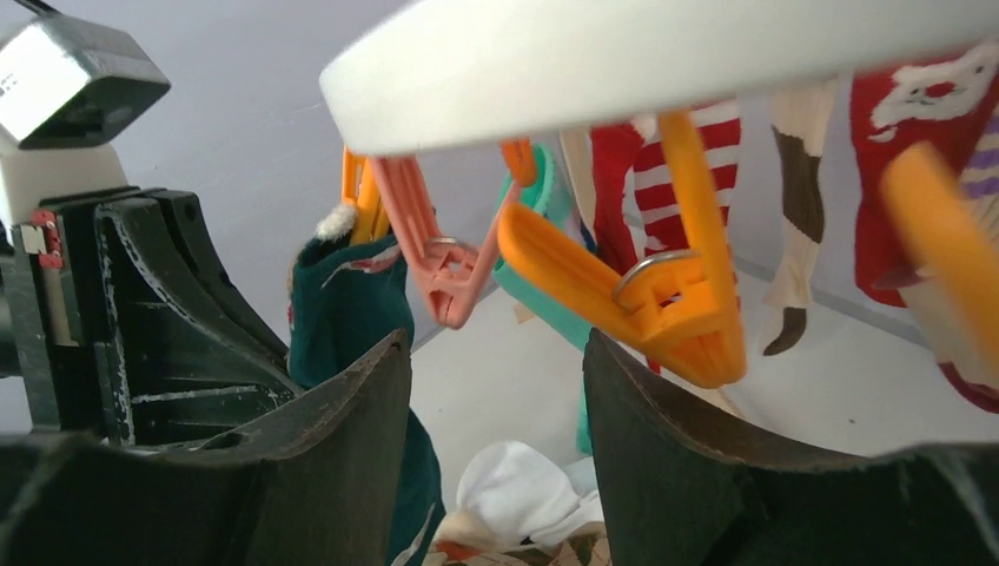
Looking at the image, how far left or right of the fingertips is the pink peg at (x=430, y=252)? Report lengths in m.

left: 0.019 meters

Relative to where the hand is now, is the orange peg at (x=660, y=296) left or right?
(A) left
(B) right

(B) right

What is the distance between the camera and the orange peg at (x=660, y=296)?
(A) 1.047 meters
(B) 0.229 meters
(C) 0.490 meters
(D) 0.107 meters

(D) 0.107 meters

Would a 0.04 meters advance of the TCP along its approach vector fall short of the pink peg at (x=430, y=252)?
(A) No
(B) Yes

(A) No

